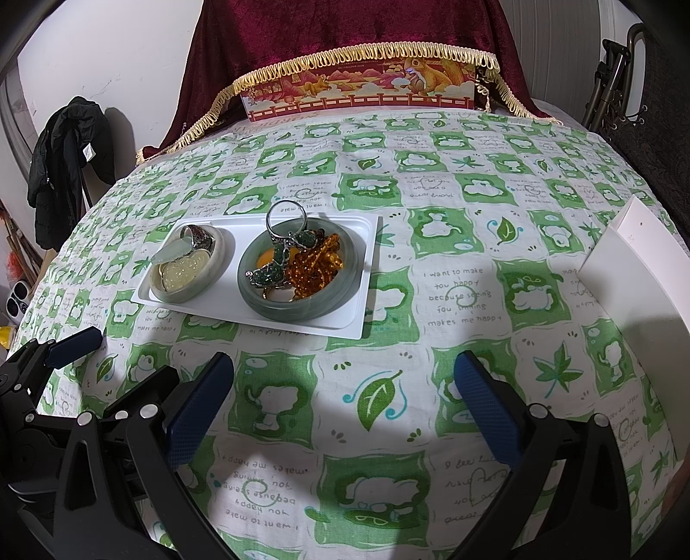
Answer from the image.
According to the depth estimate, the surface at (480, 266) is 136 mm from the camera.
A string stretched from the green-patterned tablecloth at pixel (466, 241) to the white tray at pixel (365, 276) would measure 67 mm.
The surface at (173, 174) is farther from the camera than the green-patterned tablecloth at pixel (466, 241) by 151 mm.
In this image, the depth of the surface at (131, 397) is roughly 86 mm.
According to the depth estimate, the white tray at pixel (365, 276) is 142 mm from the camera.
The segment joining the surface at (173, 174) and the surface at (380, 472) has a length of 403 mm.
